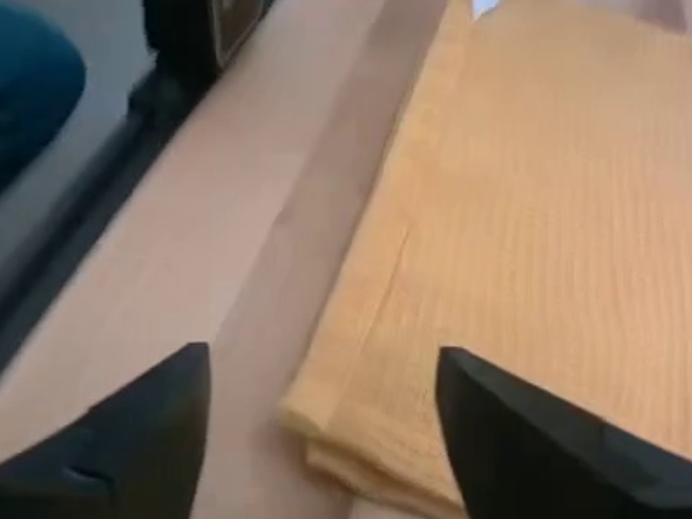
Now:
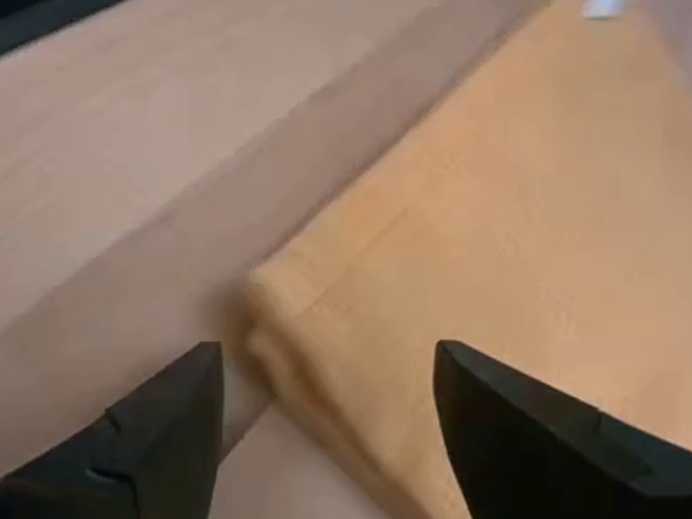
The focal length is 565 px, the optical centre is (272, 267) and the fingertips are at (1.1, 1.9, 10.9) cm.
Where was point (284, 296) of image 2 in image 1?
[320, 403]
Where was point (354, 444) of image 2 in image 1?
[434, 502]
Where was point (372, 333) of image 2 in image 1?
[404, 404]
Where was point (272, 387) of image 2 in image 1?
[346, 485]
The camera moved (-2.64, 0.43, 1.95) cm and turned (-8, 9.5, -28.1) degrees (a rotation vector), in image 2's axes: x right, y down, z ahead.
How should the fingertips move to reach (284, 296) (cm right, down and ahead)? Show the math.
In image 1: (320, 403)
Lens distortion: small
With the camera's turn undone = (320, 403) rotated by (8, -9.5, 28.1) degrees = (180, 309)
Parallax in x = 180 - 284 = -104 px
Pixels from centre = 180 - 272 = -92 px
Depth = (focal length * move right - pixels from centre * move ahead) / parallax = (565 * (-2.64) - (-92) * 1.95) / (-104) = (-1491.6 - (-179.4)) / (-104) = -1312.2 / (-104) = 12.6 cm
Right of the camera = (x - centre x) * depth / focal length = (284 - 272) * 12.6 / 565 = 0.3 cm
Down from the camera = (y - centre y) * depth / focal length = (296 - 267) * 12.6 / 565 = 0.6 cm
From the fingertips = (right, down, depth) - fingertips = (0.3, 0.6, 12.6) - (1.1, 1.9, 10.9) = (-0.8, -1.3, 1.7) cm
Between the fingers? no
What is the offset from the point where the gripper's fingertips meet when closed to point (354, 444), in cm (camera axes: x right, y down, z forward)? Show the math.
In image 1: (434, 502)
Lens distortion: small
With the camera's turn undone = (434, 502) rotated by (8, -9.5, 28.1) degrees = (233, 436)
Parallax in x = 233 - 354 = -121 px
Pixels from centre = 233 - 272 = -39 px
Depth = (focal length * move right - pixels from centre * move ahead) / parallax = (565 * (-2.64) - (-39) * 1.95) / (-121) = (-1491.6 - (-76.05)) / (-121) = -1415.55 / (-121) = 11.7 cm
Right of the camera = (x - centre x) * depth / focal length = (354 - 272) * 11.7 / 565 = 1.7 cm
Down from the camera = (y - centre y) * depth / focal length = (444 - 267) * 11.7 / 565 = 3.7 cm
From the fingertips = (right, down, depth) - fingertips = (1.7, 3.7, 11.7) - (1.1, 1.9, 10.9) = (0.6, 1.8, 0.8) cm
Between the fingers? no
